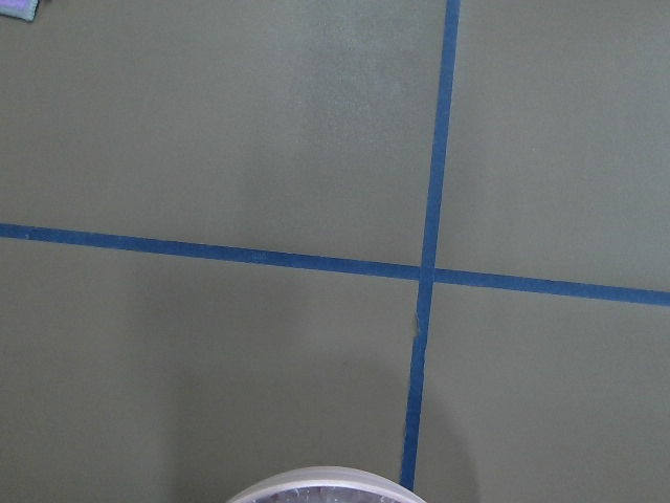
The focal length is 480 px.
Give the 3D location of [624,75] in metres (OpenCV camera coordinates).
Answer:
(0.212, -0.128, 0.356)

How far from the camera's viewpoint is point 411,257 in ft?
1.141

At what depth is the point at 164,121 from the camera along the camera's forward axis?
1.161ft

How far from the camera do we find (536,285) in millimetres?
347

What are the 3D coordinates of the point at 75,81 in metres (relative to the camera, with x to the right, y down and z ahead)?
(-0.192, -0.124, 0.355)

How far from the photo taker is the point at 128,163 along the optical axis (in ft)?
1.154

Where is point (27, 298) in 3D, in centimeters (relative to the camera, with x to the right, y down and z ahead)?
(-22.1, 3.5, 34.6)

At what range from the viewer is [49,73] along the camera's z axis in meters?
0.356

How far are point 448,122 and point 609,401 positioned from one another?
0.230 m

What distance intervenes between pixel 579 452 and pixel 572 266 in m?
0.131

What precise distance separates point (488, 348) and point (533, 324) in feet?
0.120

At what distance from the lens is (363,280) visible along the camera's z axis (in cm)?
34.7

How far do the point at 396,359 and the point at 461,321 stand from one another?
0.177 ft

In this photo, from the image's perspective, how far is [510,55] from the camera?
14.04 inches

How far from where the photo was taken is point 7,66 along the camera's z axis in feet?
1.168

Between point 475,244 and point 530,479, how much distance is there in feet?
0.553

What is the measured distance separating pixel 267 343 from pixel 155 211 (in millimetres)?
125

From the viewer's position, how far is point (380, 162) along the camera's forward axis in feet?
1.155
